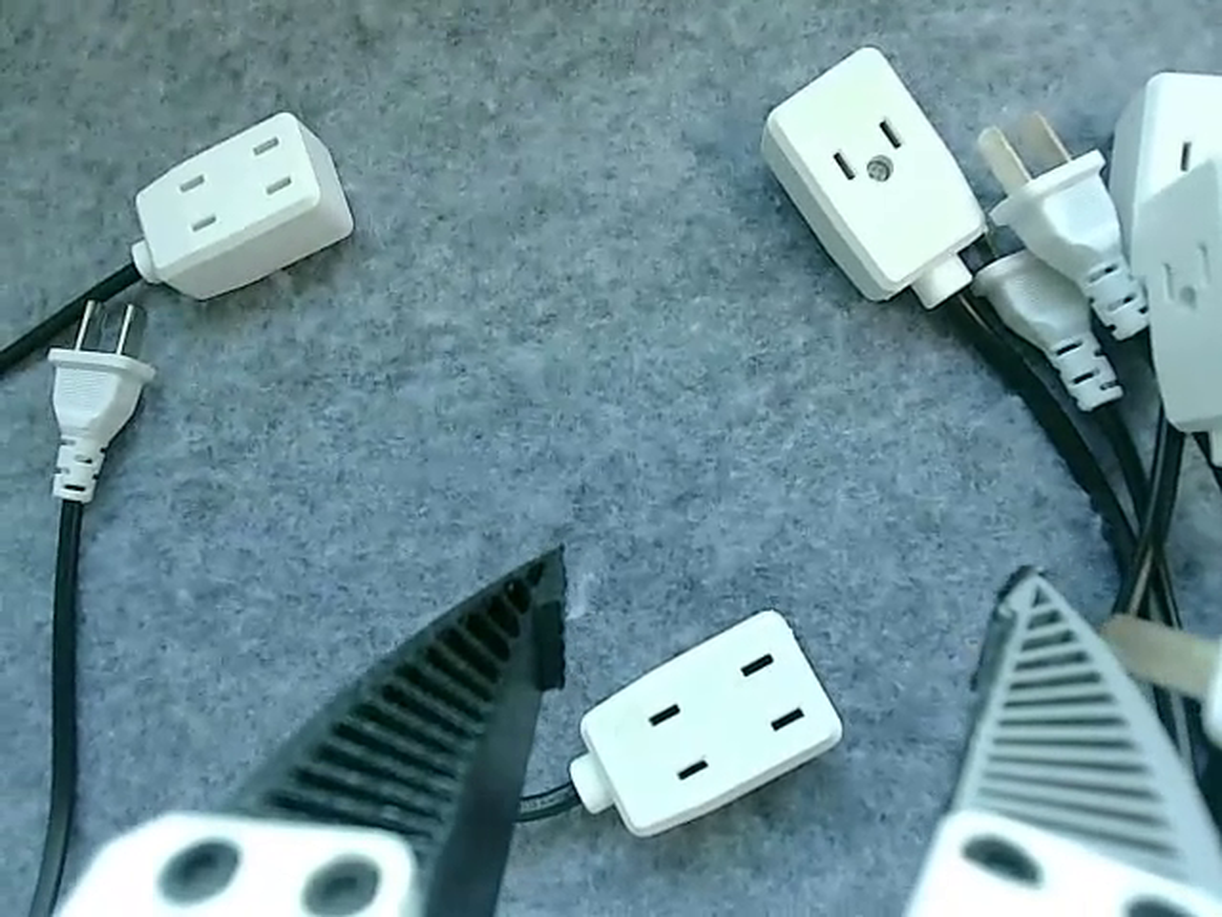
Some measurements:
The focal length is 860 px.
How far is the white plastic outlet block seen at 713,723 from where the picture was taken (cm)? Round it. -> Around 17 cm
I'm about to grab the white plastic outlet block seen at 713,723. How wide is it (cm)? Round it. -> Around 3 cm
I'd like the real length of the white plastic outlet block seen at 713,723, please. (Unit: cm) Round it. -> Around 5 cm
